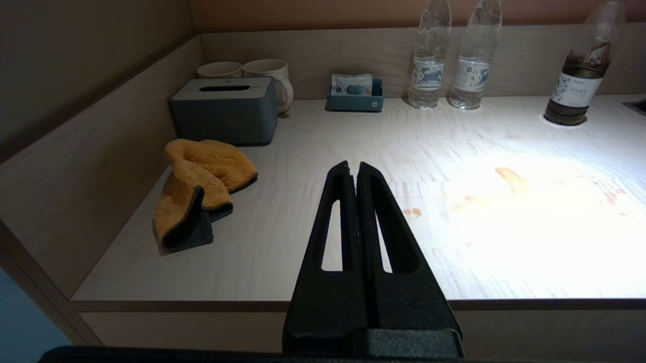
<question>Next: the spot at (x=294, y=150) or the spot at (x=493, y=273), which is closer to the camera?</question>
<answer>The spot at (x=493, y=273).</answer>
<question>Quick one: depth of the spot at (x=114, y=54)? I need it in cm.</question>
<answer>Roughly 43 cm.</answer>
<question>For this image, is the spot at (x=275, y=124) less than 110 cm away from the camera? (yes/no)</question>
<answer>Yes.</answer>
<question>What depth would a depth sensor at the camera report for the spot at (x=500, y=20)? I need it in cm.</question>
<answer>Roughly 59 cm.</answer>
